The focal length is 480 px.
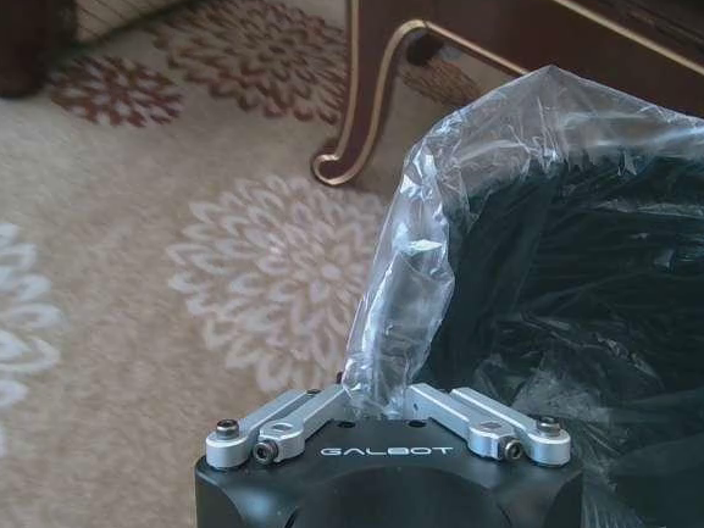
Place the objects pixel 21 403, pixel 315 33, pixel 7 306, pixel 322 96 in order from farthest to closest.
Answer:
pixel 315 33 → pixel 322 96 → pixel 7 306 → pixel 21 403

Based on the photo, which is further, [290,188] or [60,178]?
[290,188]

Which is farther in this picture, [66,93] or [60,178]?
[66,93]

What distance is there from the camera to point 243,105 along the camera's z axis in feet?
3.031

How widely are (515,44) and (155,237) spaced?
0.535 meters

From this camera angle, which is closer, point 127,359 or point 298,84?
point 127,359

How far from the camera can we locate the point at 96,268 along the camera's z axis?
0.585m

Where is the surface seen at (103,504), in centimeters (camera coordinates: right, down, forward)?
(-22.7, 21.9, 42.9)

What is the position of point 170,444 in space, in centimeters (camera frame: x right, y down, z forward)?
(-18.5, 18.4, 48.3)

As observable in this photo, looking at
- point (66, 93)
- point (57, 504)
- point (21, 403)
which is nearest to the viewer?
point (57, 504)

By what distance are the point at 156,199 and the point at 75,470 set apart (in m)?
0.382

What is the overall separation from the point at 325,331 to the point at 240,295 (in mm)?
121

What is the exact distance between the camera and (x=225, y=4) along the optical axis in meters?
1.179

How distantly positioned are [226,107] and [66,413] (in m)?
0.619

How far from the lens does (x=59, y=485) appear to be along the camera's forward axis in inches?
16.81

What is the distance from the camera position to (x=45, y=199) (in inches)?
24.68

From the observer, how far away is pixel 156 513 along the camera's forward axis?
1.441 ft

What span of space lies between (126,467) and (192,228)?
1.092 feet

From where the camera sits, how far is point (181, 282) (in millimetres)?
614

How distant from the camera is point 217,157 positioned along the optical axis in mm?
799

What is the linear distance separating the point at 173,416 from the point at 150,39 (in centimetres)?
80.1

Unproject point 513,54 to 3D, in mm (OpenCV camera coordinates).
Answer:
(209, -272, 624)

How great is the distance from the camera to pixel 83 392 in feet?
1.596
